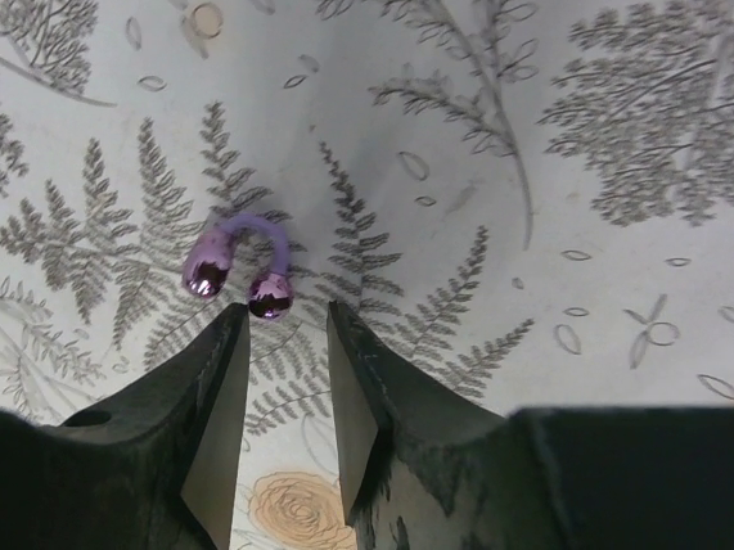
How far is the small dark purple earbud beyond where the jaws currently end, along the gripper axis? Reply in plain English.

The approach-axis offset between the TCP and the small dark purple earbud is 8 millimeters.

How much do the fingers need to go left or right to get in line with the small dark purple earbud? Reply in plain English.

The TCP must translate sideways to align with the small dark purple earbud, by 21 millimeters to the left.

